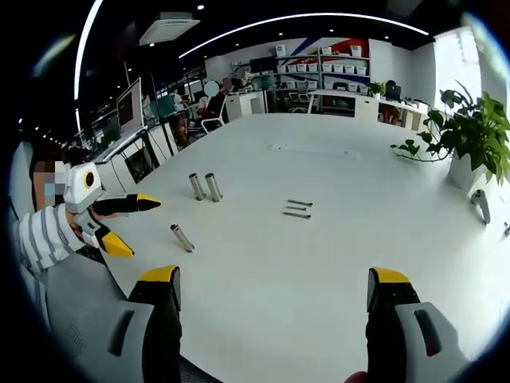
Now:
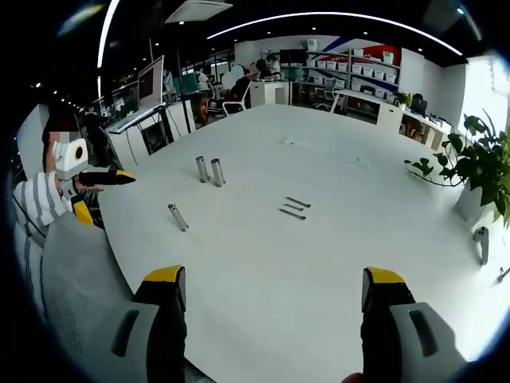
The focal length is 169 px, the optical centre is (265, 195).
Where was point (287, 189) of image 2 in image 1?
[284, 192]
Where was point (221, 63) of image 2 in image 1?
[193, 82]
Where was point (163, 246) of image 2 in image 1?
hidden
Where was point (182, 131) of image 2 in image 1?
[166, 154]
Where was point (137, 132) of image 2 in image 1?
[121, 162]
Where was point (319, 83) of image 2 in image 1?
[292, 87]
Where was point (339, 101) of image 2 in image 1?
[315, 102]
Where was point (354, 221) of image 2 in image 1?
[356, 211]
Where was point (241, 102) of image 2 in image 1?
[219, 118]
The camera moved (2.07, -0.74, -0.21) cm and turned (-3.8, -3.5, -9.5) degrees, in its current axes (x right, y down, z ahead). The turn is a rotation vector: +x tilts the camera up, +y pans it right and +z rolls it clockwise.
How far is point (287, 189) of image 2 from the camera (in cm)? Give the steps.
Same point in image 1: (284, 192)
Lens distortion: small
With the camera's turn undone = (284, 192) rotated by (3.8, 3.5, 9.5) degrees = (296, 185)
Parallax in x = 296 − 287 = 9 px, too small to triangulate
Depth by eye ≈ 36.7 cm
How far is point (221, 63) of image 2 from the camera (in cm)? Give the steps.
Same point in image 1: (193, 82)
Lens distortion: too large to triangulate
Depth by eye ≈ 452.7 cm
